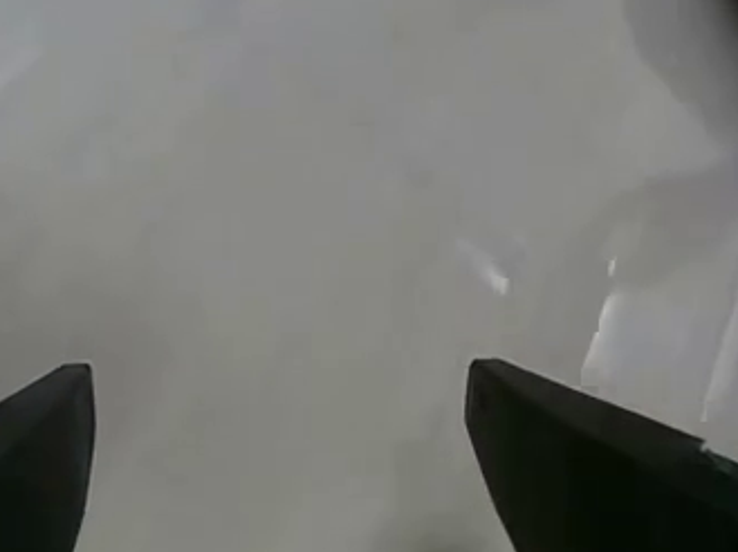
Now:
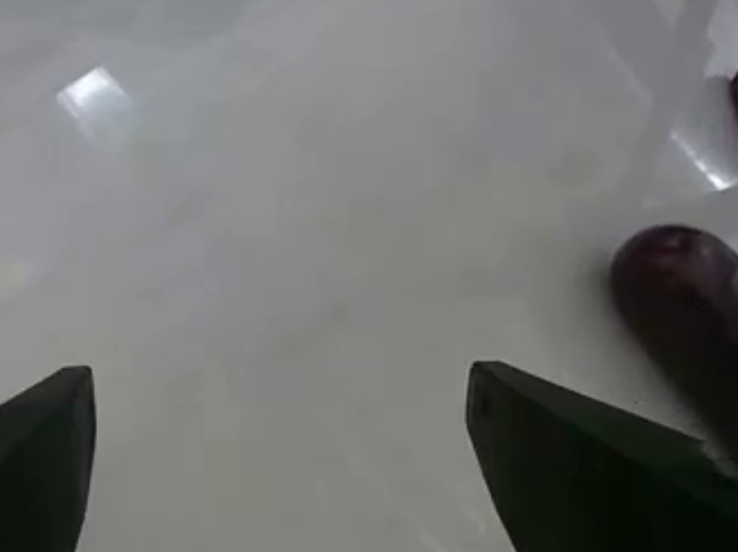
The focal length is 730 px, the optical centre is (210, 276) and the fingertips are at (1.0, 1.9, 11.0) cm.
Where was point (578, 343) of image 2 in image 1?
[692, 58]
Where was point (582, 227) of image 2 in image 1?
out of view
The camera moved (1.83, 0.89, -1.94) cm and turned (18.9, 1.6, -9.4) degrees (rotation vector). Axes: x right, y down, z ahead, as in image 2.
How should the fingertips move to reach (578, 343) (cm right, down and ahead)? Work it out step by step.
Match in image 1: (692, 58)
Lens distortion: small
With the camera's turn undone = (692, 58) rotated by (-18.9, -1.6, 9.4) degrees = (660, 381)
Shift in x = 660 - 578 = 82 px
Pixels from centre = 660 - 210 = 450 px
Depth = (focal length * move right - pixels from centre * move ahead) / shift = (730 * 1.83 - 450 * (-1.94)) / 82 = (1335.9 - (-873)) / 82 = 2208.9 / 82 = 26.9 cm
Right of the camera ~ 13.7 cm
Down from the camera ~ 2.5 cm
From the fingertips = (right, down, depth) - fingertips = (13.7, 2.5, 26.9) - (1.0, 1.9, 11.0) = (12.7, 0.6, 15.9) cm
Is that point where the fingertips would close? no
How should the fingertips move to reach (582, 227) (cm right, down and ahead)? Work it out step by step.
Match in image 1: out of view, so can't triangulate
Depth by eye ~ 28.3 cm
Right of the camera ~ 14.6 cm
Down from the camera ~ -1.9 cm
From the fingertips = (right, down, depth) - fingertips = (14.6, -1.9, 28.3) - (1.0, 1.9, 11.0) = (13.6, -3.8, 17.3) cm
Is that point where the fingertips would close? no
